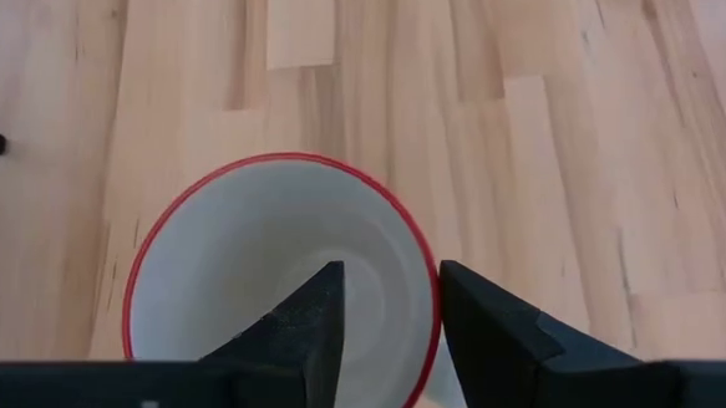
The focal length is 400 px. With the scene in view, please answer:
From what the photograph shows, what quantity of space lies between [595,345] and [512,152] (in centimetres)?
17.5

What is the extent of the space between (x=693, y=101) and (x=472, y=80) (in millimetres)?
121

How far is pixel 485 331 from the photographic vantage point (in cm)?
7.7

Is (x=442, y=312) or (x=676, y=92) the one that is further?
(x=676, y=92)

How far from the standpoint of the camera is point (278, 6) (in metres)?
0.26

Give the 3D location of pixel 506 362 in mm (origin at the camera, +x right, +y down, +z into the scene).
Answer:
(24, 27, 69)

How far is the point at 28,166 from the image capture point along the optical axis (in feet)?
0.79

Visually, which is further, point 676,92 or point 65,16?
point 65,16

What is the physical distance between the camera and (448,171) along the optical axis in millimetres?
225

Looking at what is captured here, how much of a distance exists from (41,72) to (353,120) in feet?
0.67

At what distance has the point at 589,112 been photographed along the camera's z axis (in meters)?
0.23

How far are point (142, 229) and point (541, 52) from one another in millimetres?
251

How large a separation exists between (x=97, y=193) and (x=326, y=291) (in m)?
0.21

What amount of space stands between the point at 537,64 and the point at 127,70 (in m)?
0.25

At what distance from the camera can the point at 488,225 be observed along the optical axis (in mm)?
216

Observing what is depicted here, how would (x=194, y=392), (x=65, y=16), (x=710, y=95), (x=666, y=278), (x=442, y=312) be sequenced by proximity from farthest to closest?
(x=65, y=16)
(x=710, y=95)
(x=666, y=278)
(x=442, y=312)
(x=194, y=392)

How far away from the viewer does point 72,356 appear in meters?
0.21

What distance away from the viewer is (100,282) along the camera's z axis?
221 mm

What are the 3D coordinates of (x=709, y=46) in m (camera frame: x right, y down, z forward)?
(0.198, -0.090, 0.233)

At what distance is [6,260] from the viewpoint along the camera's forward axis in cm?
22.7

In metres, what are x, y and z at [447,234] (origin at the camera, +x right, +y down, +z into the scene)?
(0.045, 0.016, 0.216)

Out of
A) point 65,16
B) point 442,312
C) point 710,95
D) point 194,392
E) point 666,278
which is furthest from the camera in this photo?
point 65,16

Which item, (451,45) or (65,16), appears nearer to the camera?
(451,45)
